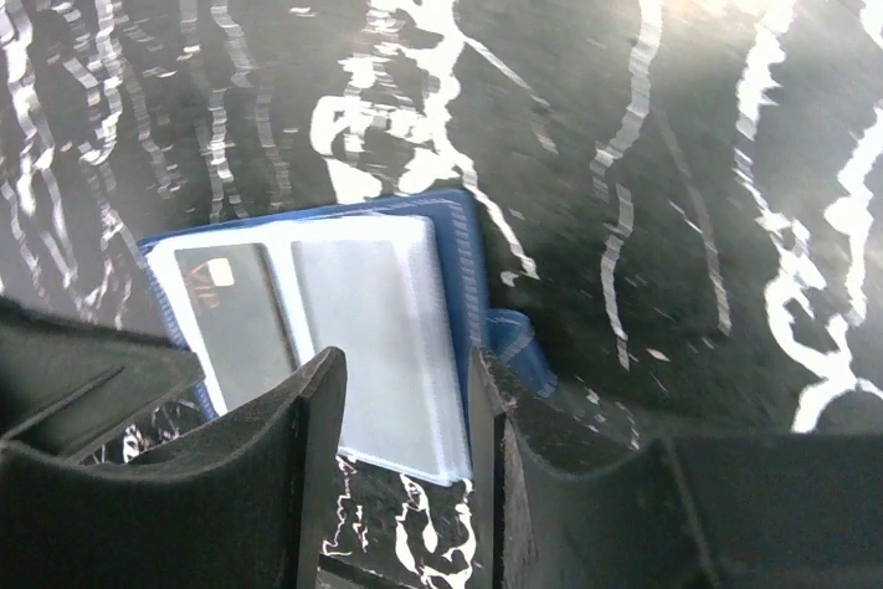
Along the approach direction, how far is the grey credit card marked VIP at column 227, row 277 past the fingertips? Measure in mm.
65 mm more.
Left or right: where is the grey credit card marked VIP at column 227, row 277 relative to the jaws?
From what I can see, left.
For alignment with the blue cover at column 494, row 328, would you move the gripper left or right?
I'd say right.
